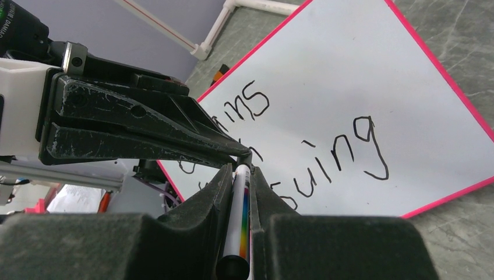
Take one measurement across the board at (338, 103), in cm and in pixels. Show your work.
Real span ≈ 29.8 cm
Endpoints: (275, 29), (428, 208)
Span in the image = √((428 − 275)² + (208 − 29)²) = 235 px
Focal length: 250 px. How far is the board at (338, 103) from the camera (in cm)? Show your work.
Depth = focal length × real span / span in the image = 250 × 29.8 / 235 = 31.7 cm
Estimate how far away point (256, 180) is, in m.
0.117
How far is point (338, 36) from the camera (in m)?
0.313
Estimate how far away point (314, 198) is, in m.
0.357
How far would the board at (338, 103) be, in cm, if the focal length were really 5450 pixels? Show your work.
Depth = focal length × real span / span in the image = 5450 × 29.8 / 235 = 691.1 cm
